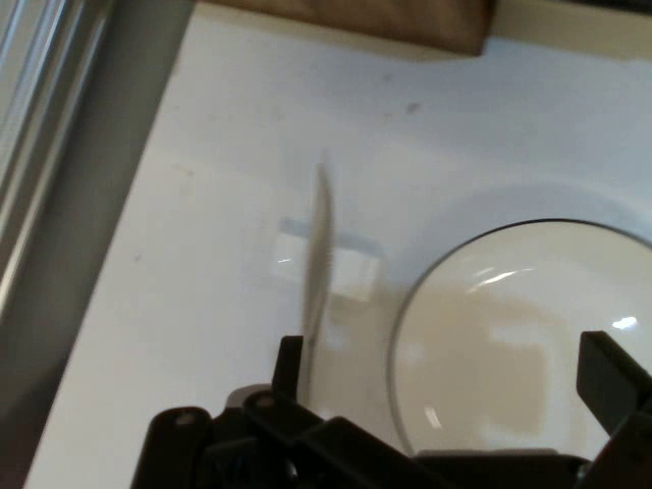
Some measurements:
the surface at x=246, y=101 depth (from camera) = 444 mm
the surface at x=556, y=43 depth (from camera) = 380 mm
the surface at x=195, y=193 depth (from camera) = 449 mm
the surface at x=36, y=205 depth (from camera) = 541 mm
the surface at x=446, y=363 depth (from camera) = 374 mm
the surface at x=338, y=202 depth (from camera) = 413 mm
